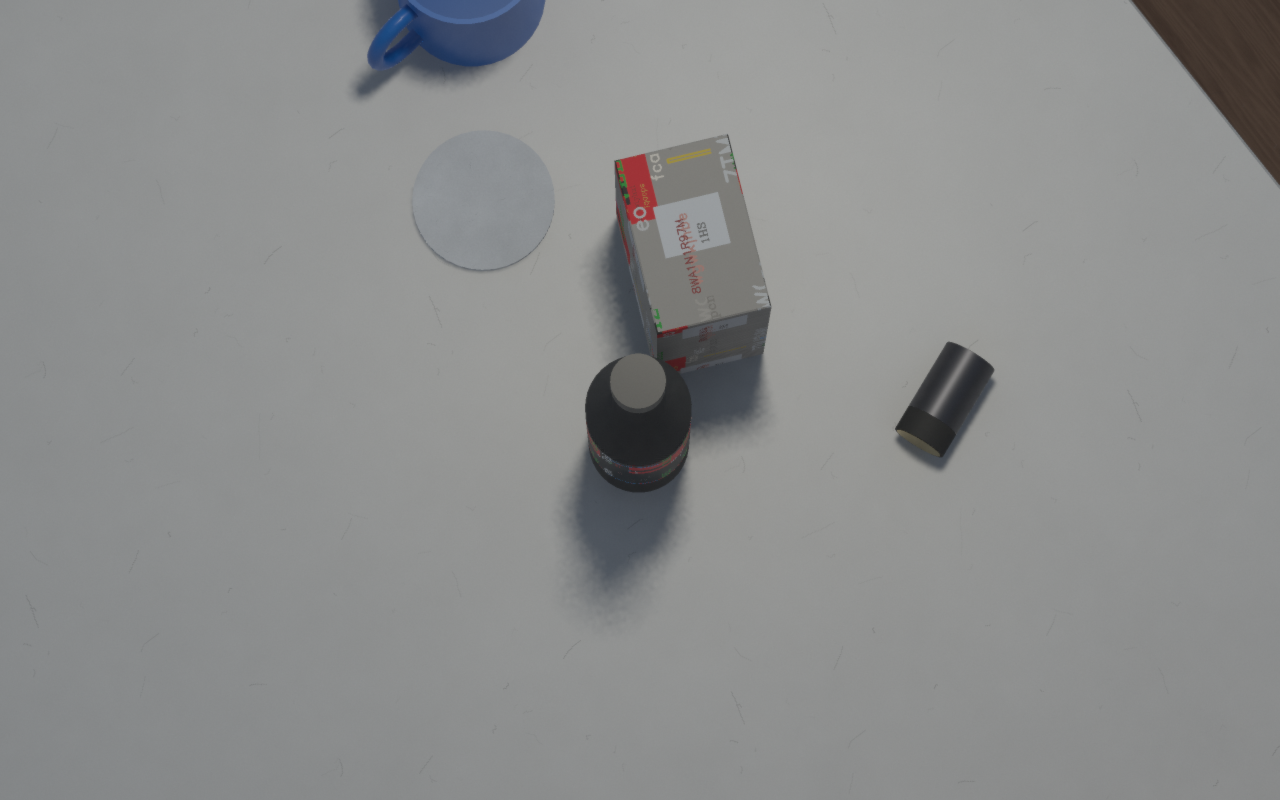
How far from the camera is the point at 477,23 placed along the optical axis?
2.31m

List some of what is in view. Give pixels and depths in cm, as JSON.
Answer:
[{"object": "bottle", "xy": [638, 423], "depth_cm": 218.8}, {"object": "battery", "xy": [944, 399], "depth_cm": 234.0}]

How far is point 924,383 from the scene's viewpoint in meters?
2.35

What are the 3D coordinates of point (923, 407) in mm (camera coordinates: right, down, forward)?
(167, 4, 2342)

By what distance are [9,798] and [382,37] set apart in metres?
0.50

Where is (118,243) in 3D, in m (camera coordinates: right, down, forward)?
(-0.313, -0.094, 2.389)

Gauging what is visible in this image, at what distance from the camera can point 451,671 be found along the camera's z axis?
234.9cm

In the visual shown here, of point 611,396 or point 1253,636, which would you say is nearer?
point 611,396

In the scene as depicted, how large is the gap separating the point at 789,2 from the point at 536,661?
0.43m

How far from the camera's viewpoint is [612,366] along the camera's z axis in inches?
87.61

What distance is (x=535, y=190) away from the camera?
2.39 metres

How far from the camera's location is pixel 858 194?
7.851ft

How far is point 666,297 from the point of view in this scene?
7.288 feet

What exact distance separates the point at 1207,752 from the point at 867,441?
0.27 m

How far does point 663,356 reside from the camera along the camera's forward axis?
2299mm

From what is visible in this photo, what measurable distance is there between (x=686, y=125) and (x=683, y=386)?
23.3cm

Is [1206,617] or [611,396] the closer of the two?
[611,396]
